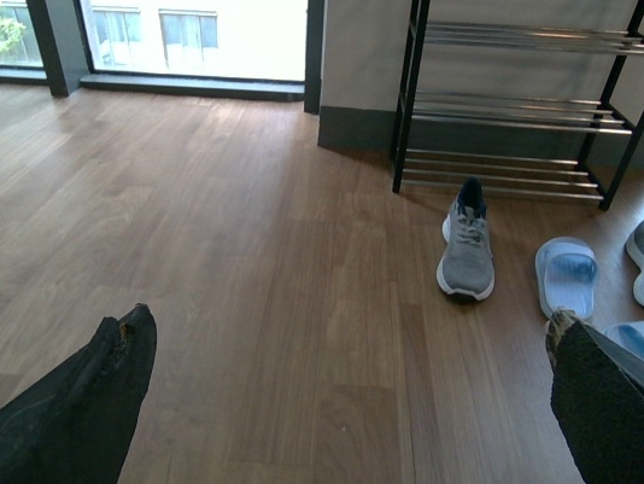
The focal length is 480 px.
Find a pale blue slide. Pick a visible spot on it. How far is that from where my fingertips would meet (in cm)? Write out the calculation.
Where the fingertips would meet: pixel (345, 322), depth: about 10.2 cm
Pale blue slide: pixel (565, 261), depth: about 83.2 cm
Forward = object depth - fingertip depth = 83.2 - 10.2 = 73.0 cm
Right of the fingertips: about 44.6 cm
Down from the fingertips: about 4.9 cm
Distance = sqrt(forward^2 + right^2 + down^2) = sqrt(73.0^2 + 44.6^2 + 4.9^2) = 85.7 cm
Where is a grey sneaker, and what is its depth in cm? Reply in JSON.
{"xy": [466, 268], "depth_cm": 82.2}
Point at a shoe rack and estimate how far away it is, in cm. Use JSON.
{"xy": [584, 117], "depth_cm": 118.6}
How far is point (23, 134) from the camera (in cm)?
137.2
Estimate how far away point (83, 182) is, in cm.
115.3
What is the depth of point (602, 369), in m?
0.081
